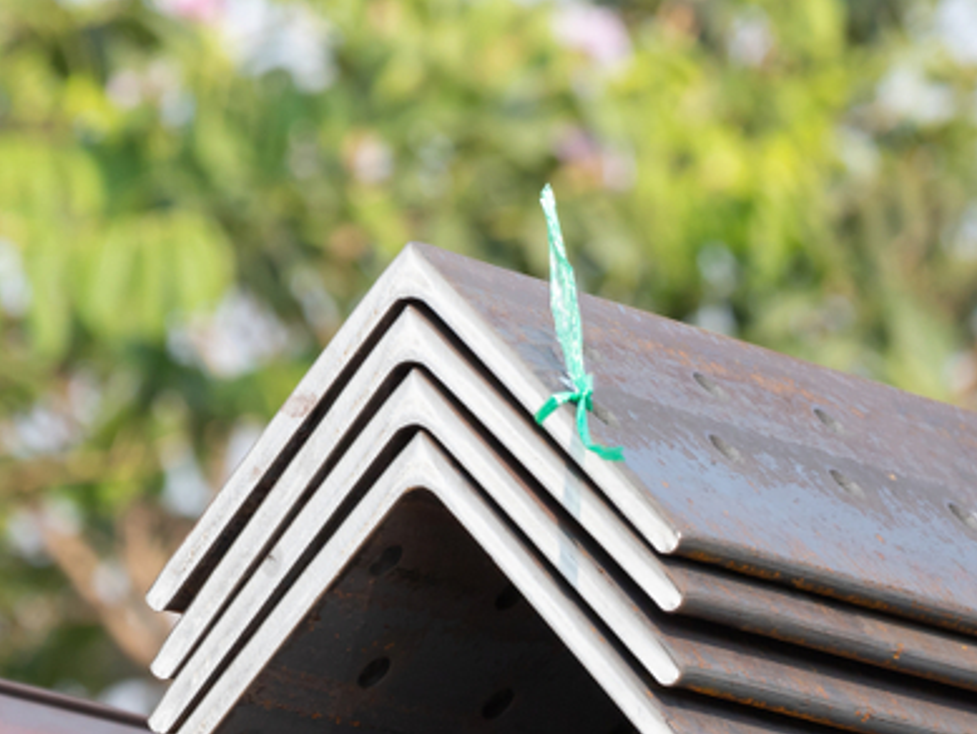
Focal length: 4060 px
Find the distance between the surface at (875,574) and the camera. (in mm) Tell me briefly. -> Maybe 1196 mm.
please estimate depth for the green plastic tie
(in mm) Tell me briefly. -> Estimated at 1196 mm.
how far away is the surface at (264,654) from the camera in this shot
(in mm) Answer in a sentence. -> Its depth is about 1247 mm.
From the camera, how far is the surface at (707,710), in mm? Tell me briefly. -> Somewhere near 1166 mm.
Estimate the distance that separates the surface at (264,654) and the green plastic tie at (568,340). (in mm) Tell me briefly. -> About 137 mm.
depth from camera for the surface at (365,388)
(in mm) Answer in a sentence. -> It's about 1232 mm away.
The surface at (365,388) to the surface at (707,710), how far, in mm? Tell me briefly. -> About 151 mm apart.
